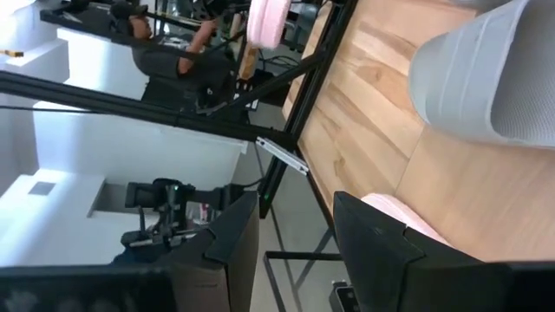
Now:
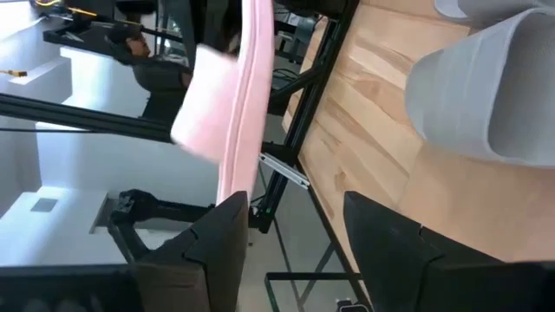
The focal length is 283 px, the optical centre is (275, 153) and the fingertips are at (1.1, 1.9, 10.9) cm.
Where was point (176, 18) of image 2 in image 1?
[177, 1]
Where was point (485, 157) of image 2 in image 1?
[486, 139]
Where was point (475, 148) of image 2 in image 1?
[477, 131]
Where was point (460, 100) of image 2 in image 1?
[464, 83]
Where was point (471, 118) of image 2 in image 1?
[474, 100]
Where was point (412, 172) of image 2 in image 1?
[412, 156]
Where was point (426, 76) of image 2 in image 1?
[429, 60]
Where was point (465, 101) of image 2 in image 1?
[469, 84]
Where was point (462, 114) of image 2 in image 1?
[465, 98]
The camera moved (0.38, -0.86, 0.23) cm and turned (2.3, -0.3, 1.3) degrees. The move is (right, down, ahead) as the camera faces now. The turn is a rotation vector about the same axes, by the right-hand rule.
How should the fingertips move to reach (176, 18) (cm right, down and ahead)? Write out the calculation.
In image 1: (177, 1)
Lens distortion: small
Without the rotation = (177, 1) rotated by (-2.3, 0.3, -1.3) degrees = (177, 18)
Shift in x = 177 - 176 = 1 px, too small to triangulate
Depth by eye ≈ 21.8 cm
Right of the camera = (x - centre x) · depth / focal length = (176 - 275) · 21.8 / 283 = -7.6 cm
Down from the camera = (y - centre y) · depth / focal length = (18 - 153) · 21.8 / 283 = -10.4 cm
From the fingertips = (right, down, depth) - fingertips = (-7.6, -10.4, 21.8) - (1.1, 1.9, 10.9) = (-8.7, -12.3, 10.9) cm
Between the fingers? no
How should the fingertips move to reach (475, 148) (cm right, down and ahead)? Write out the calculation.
In image 1: (477, 131)
Lens distortion: small, but the shift is too small to rely on once the turn is undone
Depth by eye ≈ 19.6 cm
Right of the camera ≈ 14.0 cm
Down from the camera ≈ -0.3 cm
From the fingertips = (right, down, depth) - fingertips = (14.0, -0.3, 19.6) - (1.1, 1.9, 10.9) = (12.9, -2.2, 8.7) cm
Between the fingers? no
